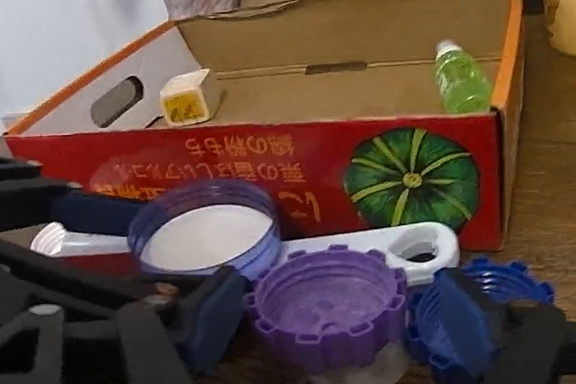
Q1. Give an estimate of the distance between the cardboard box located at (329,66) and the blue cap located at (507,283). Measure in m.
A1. ~0.31 m

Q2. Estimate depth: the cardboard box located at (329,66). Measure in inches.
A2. ~18 in

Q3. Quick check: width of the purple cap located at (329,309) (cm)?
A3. ~5 cm

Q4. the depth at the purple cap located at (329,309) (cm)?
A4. ~15 cm

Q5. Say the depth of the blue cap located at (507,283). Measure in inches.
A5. ~7 in

